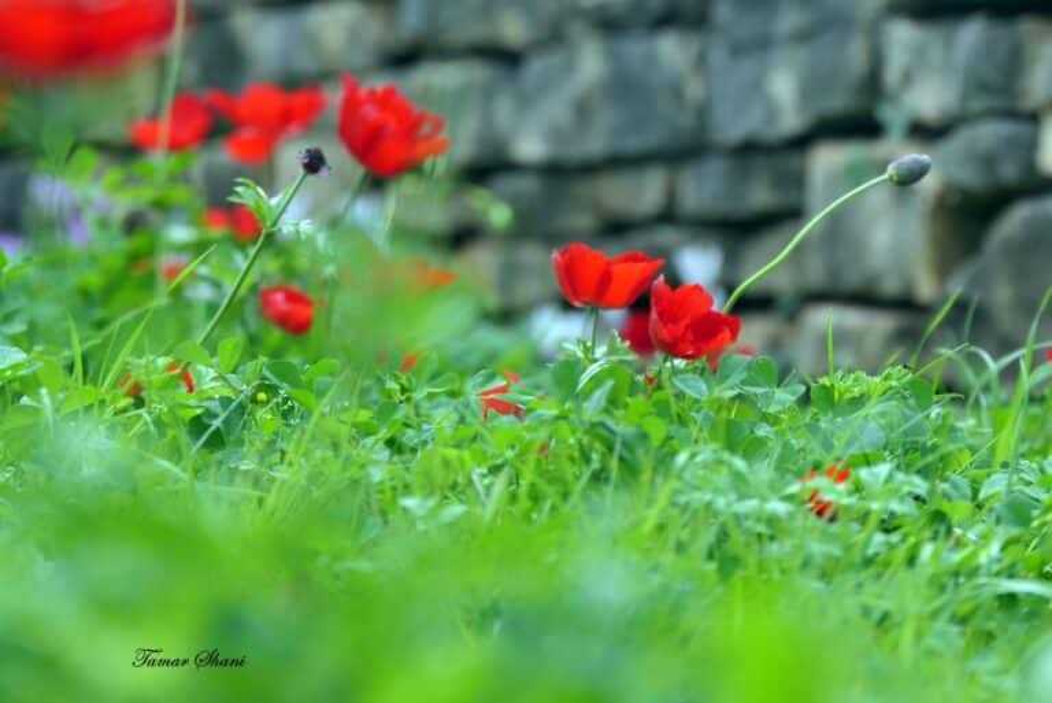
Comparing the flower stalk at column 891, row 176 with point column 76, row 33, the object at greater depth is the flower stalk at column 891, row 176.
From where the picture was taken, the green stem at column 252, row 258 is about 1.36m away.
The estimated distance from the green stem at column 252, row 258 to the flower stalk at column 891, row 176 is 0.34m.
Comparing how far point column 3, row 25 and point column 373, row 122 are from the camera, the farther is point column 373, row 122.
The camera's distance to point column 191, row 436 comes out to 1.30m.
